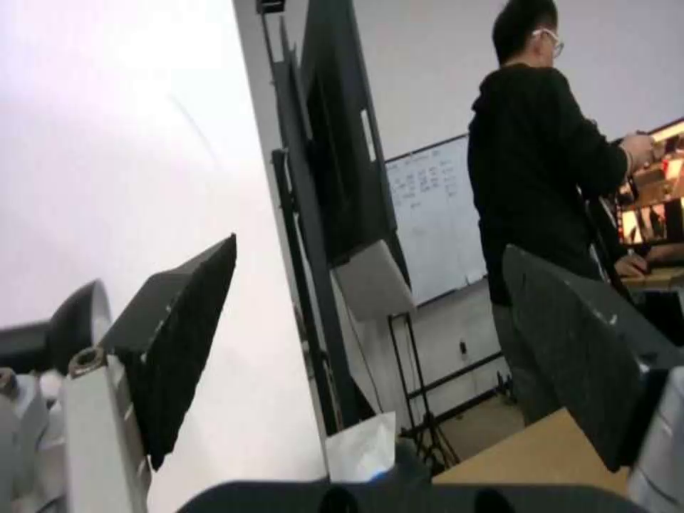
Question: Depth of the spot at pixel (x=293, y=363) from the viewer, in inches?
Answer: I'd say 26.7 in.

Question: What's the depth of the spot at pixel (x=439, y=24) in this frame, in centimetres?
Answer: I'd say 310.8 cm.

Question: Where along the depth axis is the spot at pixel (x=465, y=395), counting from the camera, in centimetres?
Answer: That's 295.3 cm.

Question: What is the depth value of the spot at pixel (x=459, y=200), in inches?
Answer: The camera is 109.8 in from the spot at pixel (x=459, y=200).

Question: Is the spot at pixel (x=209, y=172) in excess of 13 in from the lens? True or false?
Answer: true

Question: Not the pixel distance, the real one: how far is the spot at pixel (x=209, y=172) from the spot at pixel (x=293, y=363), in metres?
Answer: Around 0.323 m.

